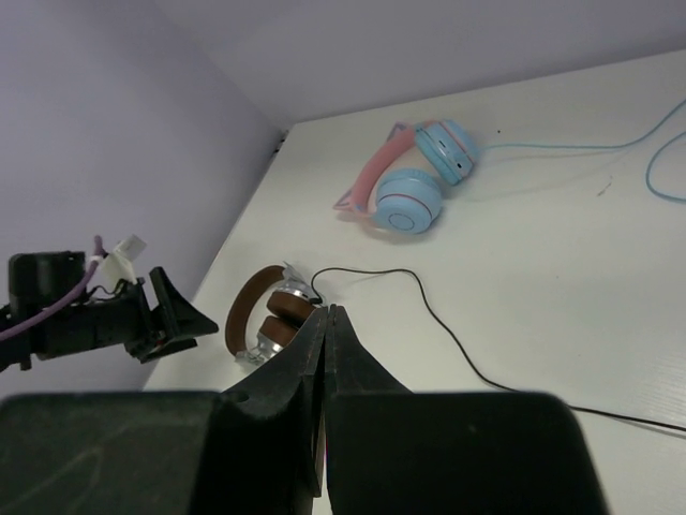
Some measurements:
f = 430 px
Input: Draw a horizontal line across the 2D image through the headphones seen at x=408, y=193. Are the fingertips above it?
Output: no
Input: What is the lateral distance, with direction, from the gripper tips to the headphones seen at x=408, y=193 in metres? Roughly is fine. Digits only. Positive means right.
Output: +0.08
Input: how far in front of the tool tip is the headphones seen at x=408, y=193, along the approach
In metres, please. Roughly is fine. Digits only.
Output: 0.29
